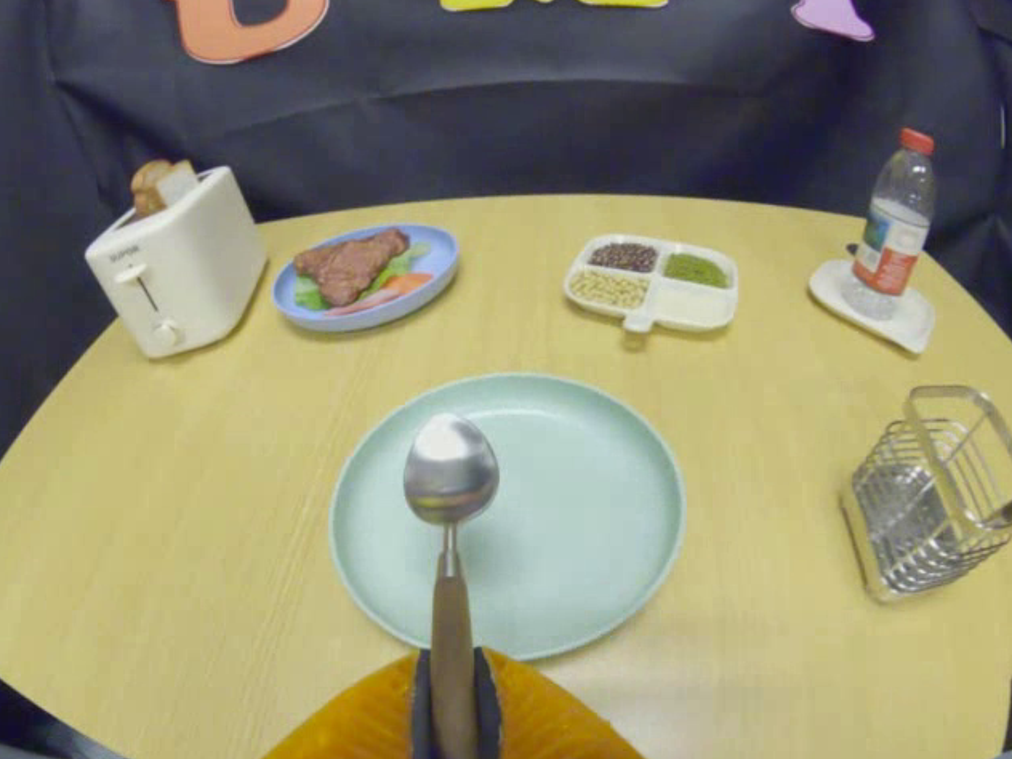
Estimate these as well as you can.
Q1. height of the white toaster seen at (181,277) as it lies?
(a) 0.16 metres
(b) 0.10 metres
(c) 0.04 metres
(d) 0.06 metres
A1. (a) 0.16 metres

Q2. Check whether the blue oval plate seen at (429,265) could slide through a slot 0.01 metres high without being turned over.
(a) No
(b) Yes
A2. (a) No

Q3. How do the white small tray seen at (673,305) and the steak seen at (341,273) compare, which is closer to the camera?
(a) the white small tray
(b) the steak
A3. (a) the white small tray

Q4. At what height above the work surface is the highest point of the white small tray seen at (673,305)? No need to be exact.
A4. 0.02 metres

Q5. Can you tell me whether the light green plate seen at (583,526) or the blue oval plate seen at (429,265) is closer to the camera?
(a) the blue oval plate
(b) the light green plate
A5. (b) the light green plate

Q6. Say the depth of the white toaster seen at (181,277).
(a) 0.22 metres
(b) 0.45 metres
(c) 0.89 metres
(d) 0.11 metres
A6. (b) 0.45 metres

